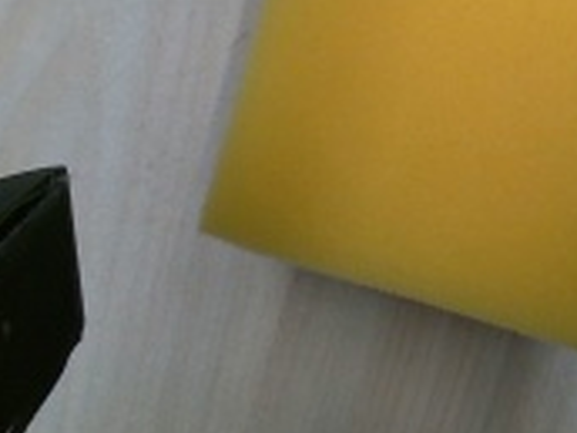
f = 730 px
- point-to-point distance the surface at (233, 407)–the surface at (21, 374) (centimetres): 7
- the surface at (139, 219) → the surface at (337, 380) length (centimetres): 5
- depth at the surface at (337, 380) (centimetres): 15
- true distance the surface at (270, 370) to the surface at (531, 109) (centimetres): 8
- proximity winner the surface at (139, 219) vs the surface at (531, 109): surface at (531, 109)
